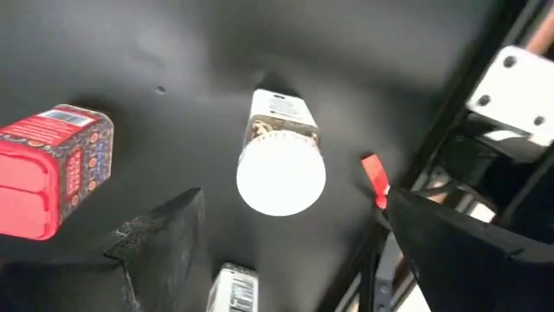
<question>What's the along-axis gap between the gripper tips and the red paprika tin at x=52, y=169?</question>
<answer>5.8 cm from the fingertips.</answer>
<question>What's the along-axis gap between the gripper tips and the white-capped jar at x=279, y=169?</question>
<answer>3.1 cm from the fingertips.</answer>
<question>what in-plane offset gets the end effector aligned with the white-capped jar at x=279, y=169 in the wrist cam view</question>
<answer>Slide 0.9 cm left and 0.0 cm up.</answer>
